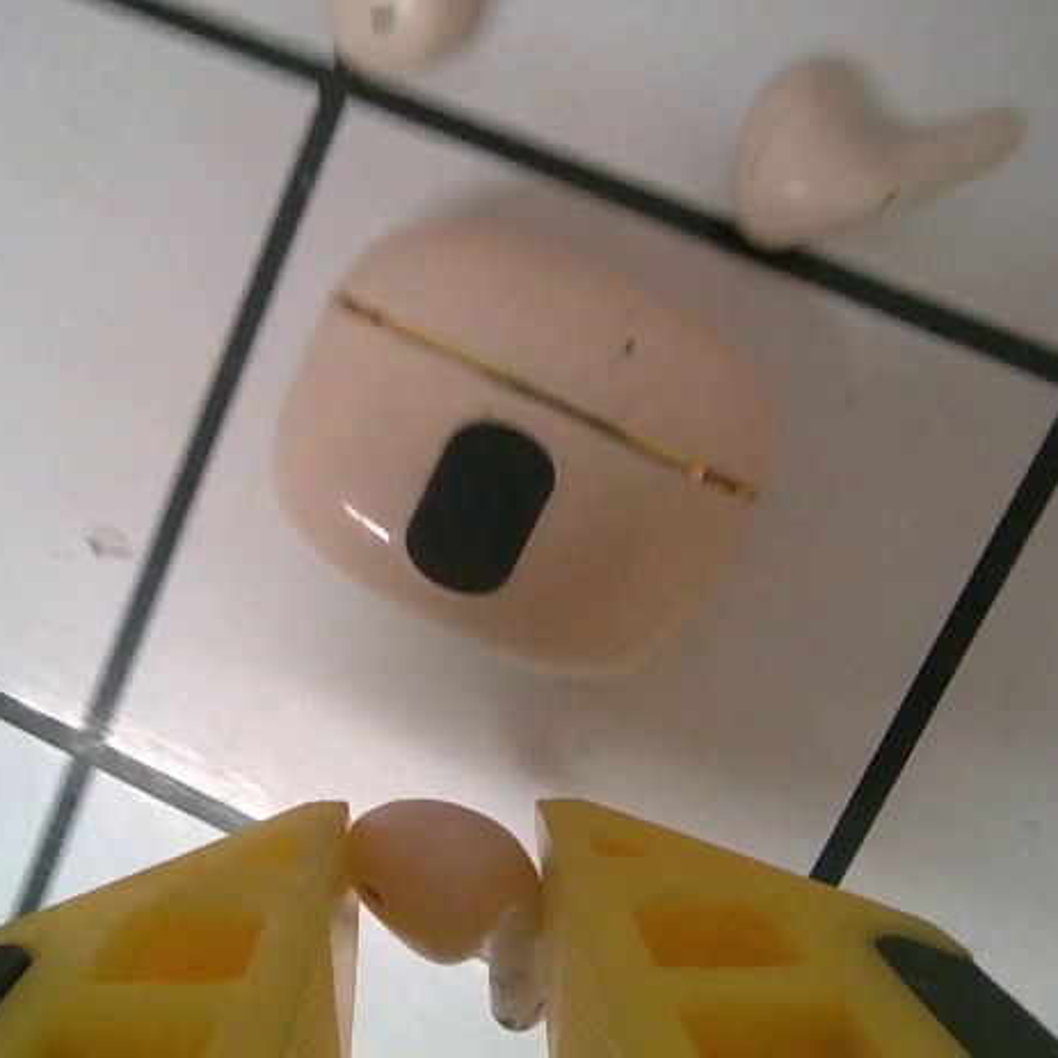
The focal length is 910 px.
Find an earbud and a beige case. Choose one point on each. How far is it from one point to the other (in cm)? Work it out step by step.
Earbud: pixel (823, 165), depth ≈ 10.0 cm
Beige case: pixel (462, 325), depth ≈ 9.5 cm
Offset across the image ≈ 4.5 cm
Depth offset = 10.0 − 9.5 = 0.5 cm
Straight-line distance = √(offset across the image² + depth offset²) = √(4.5² + 0.5²) = 4.5 cm
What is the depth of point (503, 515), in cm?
9.6
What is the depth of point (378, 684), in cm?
12.5
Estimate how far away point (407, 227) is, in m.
0.117
